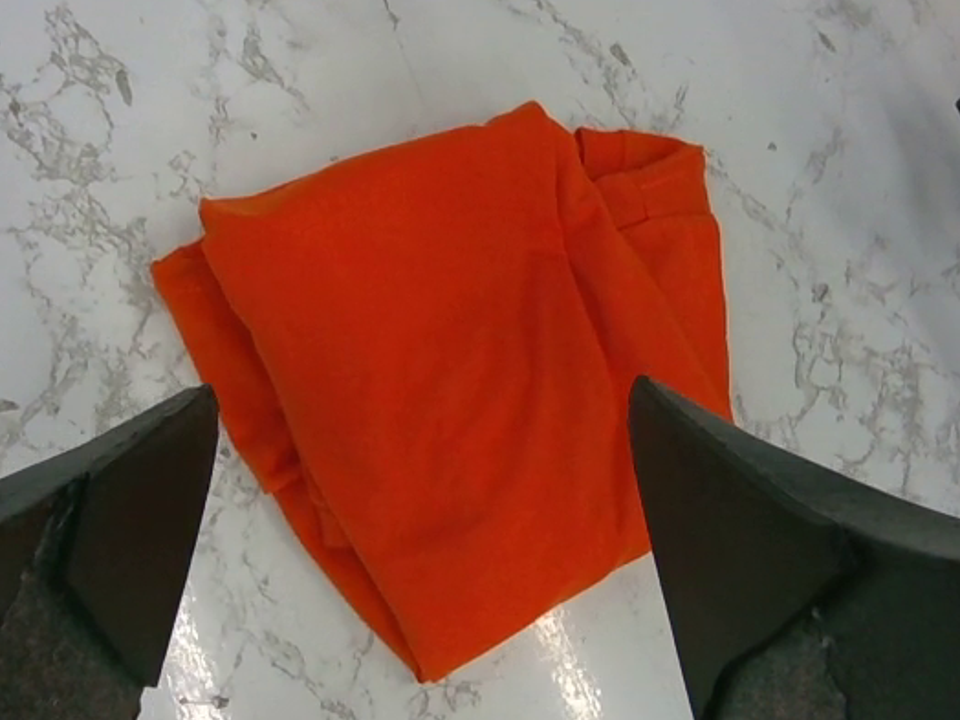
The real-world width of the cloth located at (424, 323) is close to 22.7 cm.
